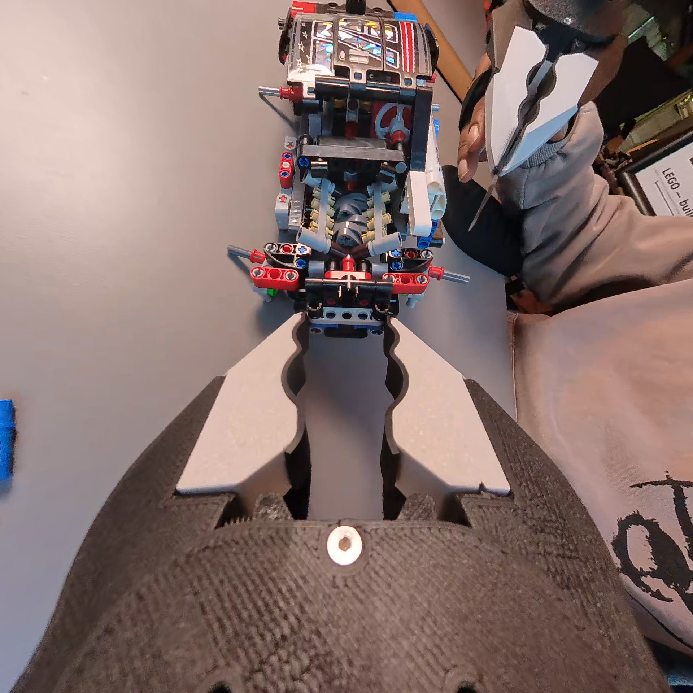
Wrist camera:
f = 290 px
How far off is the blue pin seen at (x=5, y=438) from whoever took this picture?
Approximately 8.9 cm

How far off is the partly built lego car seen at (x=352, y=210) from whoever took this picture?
Approximately 15.1 cm

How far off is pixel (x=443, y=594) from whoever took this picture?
Approximately 4.5 cm

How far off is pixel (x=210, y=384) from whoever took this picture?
Approximately 9.1 cm

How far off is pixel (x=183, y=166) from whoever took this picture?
Approximately 15.9 cm

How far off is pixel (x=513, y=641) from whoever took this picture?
Approximately 4.0 cm

